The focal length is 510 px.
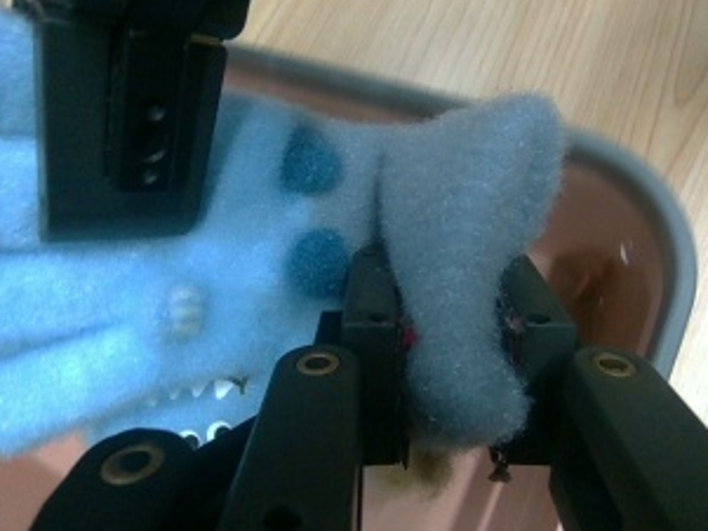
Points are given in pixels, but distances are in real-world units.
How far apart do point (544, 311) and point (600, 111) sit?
182mm

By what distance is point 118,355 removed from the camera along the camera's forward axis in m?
0.101

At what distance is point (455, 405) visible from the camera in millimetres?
74

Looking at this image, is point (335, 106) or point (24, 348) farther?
point (335, 106)

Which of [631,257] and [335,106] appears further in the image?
[335,106]

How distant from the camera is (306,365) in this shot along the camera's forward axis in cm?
7.0

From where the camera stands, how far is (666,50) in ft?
0.715

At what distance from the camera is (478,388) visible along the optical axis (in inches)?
2.89

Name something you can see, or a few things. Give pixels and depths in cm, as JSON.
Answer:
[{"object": "pink bin", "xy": [596, 250], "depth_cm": 17.3}]

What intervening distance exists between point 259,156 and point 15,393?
0.062 m

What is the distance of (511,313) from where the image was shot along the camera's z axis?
0.078m

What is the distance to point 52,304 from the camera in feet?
0.310

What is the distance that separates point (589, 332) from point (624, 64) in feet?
0.410

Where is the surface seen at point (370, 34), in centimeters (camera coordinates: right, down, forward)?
(0.9, -12.1, 26.6)

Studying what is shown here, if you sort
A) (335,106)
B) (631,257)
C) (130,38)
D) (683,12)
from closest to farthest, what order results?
(130,38) < (631,257) < (335,106) < (683,12)

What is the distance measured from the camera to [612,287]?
0.564 ft

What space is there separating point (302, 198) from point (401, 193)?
0.71 inches

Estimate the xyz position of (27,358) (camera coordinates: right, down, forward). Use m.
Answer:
(-0.059, 0.017, 0.097)
